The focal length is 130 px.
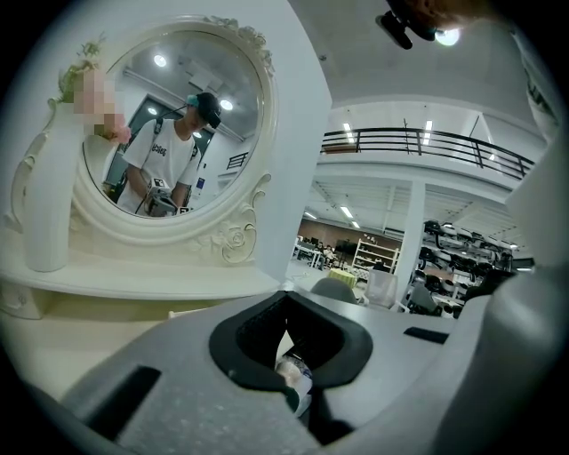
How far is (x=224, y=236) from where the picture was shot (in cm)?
35.2

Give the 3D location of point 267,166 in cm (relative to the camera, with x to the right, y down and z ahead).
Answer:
(-5.5, -18.9, 40.5)

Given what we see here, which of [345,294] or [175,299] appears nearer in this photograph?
[175,299]

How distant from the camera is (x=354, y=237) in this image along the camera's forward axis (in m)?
5.10

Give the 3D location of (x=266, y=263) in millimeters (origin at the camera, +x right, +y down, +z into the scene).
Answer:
(-76, 158, 547)

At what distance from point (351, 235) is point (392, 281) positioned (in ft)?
12.96

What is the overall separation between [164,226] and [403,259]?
2421mm

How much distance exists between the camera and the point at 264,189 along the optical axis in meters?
0.43

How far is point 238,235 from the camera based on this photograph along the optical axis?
37.5 cm

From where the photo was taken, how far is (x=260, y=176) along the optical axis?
390 millimetres

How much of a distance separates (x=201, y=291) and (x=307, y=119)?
780mm

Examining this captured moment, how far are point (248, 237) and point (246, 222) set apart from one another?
0.05m

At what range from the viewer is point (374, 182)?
2.19 metres

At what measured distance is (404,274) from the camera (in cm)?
148.3

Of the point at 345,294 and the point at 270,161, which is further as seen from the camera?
the point at 345,294

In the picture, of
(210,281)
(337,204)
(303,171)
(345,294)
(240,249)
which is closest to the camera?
(210,281)

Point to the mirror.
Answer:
(178, 123)

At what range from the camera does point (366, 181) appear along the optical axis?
228.9 centimetres
